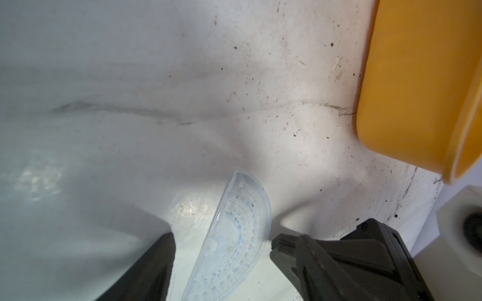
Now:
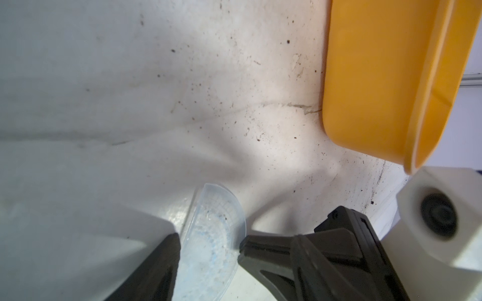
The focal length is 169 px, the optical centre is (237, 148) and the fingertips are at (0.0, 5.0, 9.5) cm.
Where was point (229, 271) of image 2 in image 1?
[254, 255]
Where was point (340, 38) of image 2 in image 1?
[381, 44]
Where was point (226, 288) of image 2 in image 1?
[250, 270]
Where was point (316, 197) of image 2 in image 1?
[340, 200]
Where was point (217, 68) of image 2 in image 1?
[268, 65]
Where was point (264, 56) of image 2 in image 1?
[308, 57]
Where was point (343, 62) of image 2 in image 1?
[382, 67]
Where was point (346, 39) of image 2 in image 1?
[387, 45]
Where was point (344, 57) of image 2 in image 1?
[384, 62]
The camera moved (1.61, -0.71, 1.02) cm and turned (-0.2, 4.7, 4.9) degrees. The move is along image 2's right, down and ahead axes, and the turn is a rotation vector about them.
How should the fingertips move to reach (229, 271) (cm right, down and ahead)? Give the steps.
In image 1: (254, 255)
Lens distortion: small
With the camera's turn undone = (254, 255) rotated by (0.2, -4.7, -4.9) degrees = (249, 252)
Parallax in x = 249 - 229 = 20 px
Pixels from centre = 249 - 237 = 12 px
Depth = (focal length * move right - pixels from centre * move ahead) / parallax = (169 * 1.61 - 12 * 1.02) / 20 = (272.09 - 12.24) / 20 = 259.85 / 20 = 13.0 cm
Right of the camera: about -0.6 cm
Down from the camera: about 8.9 cm
Offset = (right, down, depth) - fingertips = (-0.6, 8.9, 13.0) - (0.0, 5.0, 9.5) = (-0.6, 3.9, 3.5) cm
Would the fingertips close on that exact spot? no
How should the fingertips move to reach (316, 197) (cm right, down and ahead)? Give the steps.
In image 1: (340, 200)
Lens distortion: small
With the camera's turn undone = (340, 200) rotated by (0.2, -4.7, -4.9) degrees = (326, 189)
Parallax in x = 326 - 316 = 10 px
Pixels from centre = 326 - 237 = 89 px
Depth = (focal length * move right - pixels from centre * move ahead) / parallax = (169 * 1.61 - 89 * 1.02) / 10 = (272.09 - 90.78) / 10 = 181.31 / 10 = 18.1 cm
Right of the camera: about 8.5 cm
Down from the camera: about 4.9 cm
Offset = (right, down, depth) - fingertips = (8.5, 4.9, 18.1) - (0.0, 5.0, 9.5) = (8.5, -0.1, 8.6) cm
Would the fingertips close on that exact spot? no
